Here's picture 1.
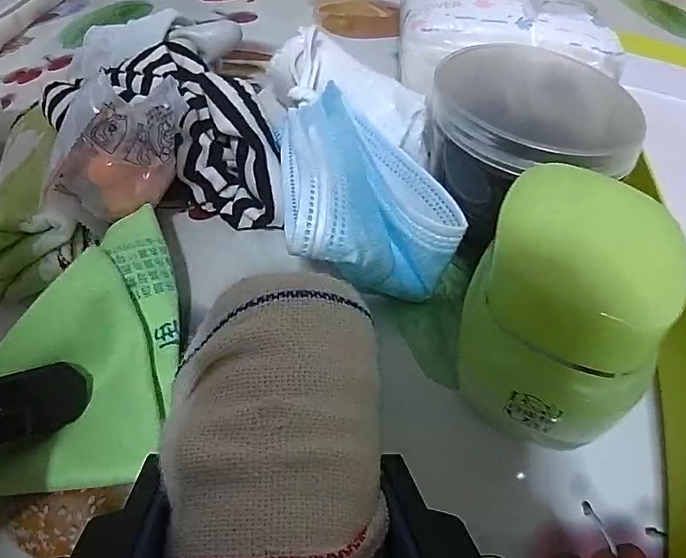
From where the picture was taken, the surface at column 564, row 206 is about 11 centimeters away.
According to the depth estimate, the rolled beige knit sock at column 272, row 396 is 10 centimeters from the camera.
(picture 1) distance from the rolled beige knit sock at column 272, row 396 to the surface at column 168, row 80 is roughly 13 centimeters
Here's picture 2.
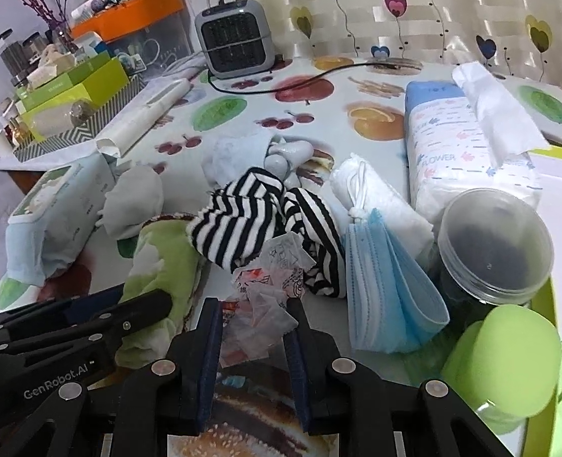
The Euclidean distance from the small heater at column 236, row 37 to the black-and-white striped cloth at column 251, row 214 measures 38 centimeters.
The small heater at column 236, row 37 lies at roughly 43 centimeters from the camera.
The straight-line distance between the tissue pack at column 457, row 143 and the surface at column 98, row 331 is 23 centimeters.
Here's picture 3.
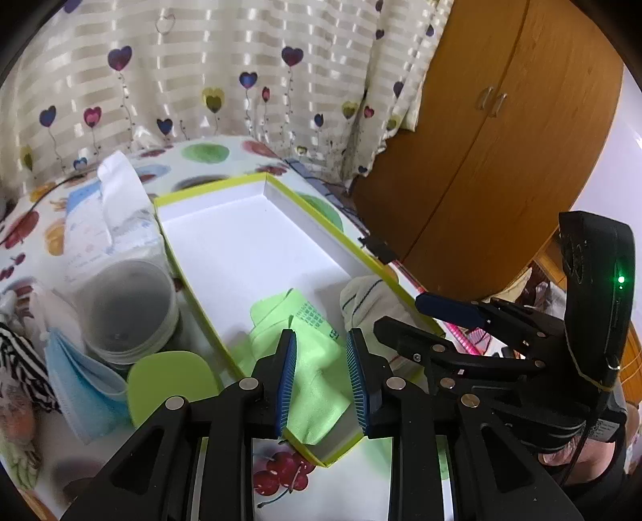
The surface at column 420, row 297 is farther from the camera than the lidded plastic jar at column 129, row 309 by 8 centimeters.
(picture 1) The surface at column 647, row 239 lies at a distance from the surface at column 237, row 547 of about 11 centimeters.
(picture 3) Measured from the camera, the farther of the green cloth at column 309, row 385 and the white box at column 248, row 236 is the white box.
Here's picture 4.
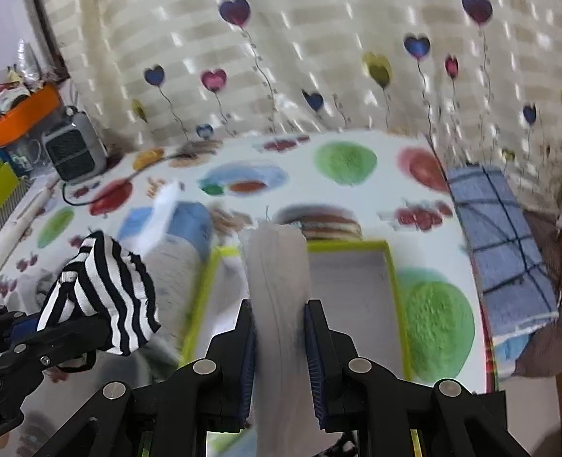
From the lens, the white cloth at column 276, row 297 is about 11 centimeters away.
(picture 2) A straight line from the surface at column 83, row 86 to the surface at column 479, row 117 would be 64 centimeters long.
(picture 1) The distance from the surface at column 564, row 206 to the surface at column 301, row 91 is 12 centimeters.
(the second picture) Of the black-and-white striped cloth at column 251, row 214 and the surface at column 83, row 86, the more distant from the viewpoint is the surface at column 83, row 86.
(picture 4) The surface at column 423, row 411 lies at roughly 6 centimeters from the camera.
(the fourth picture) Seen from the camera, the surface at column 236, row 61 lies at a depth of 51 centimeters.
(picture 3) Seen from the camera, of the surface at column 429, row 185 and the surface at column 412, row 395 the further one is the surface at column 429, row 185.
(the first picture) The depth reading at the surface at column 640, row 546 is 12 centimeters.
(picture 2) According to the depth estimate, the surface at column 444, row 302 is 15 centimeters from the camera.
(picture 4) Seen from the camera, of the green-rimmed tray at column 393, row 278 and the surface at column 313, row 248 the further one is the surface at column 313, row 248.
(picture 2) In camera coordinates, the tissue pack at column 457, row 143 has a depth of 17 centimeters.
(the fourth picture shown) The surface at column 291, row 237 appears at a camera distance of 12 centimeters.
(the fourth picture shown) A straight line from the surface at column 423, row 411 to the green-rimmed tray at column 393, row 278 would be 16 centimeters long.
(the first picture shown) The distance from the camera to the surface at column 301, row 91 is 19 centimeters.
